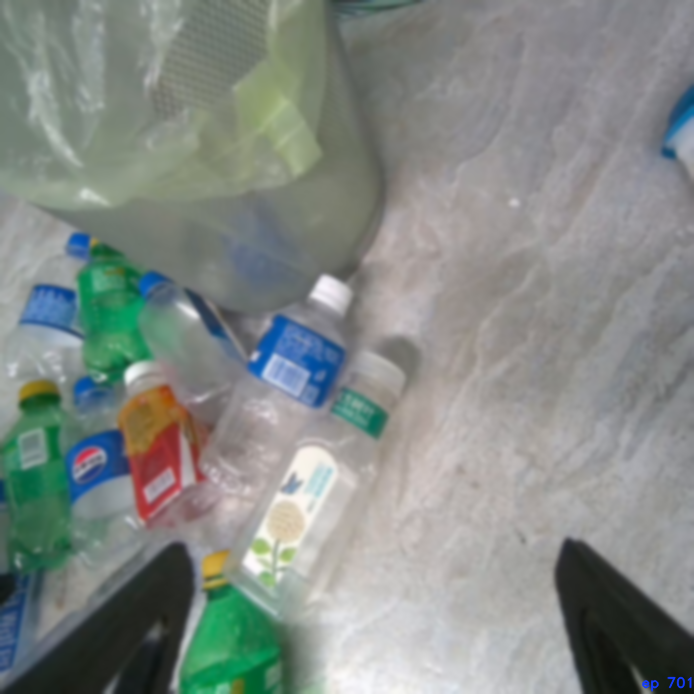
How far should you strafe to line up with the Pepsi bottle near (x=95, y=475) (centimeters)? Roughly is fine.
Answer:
21 to the left
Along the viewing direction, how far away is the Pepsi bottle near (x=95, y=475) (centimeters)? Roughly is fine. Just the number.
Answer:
30
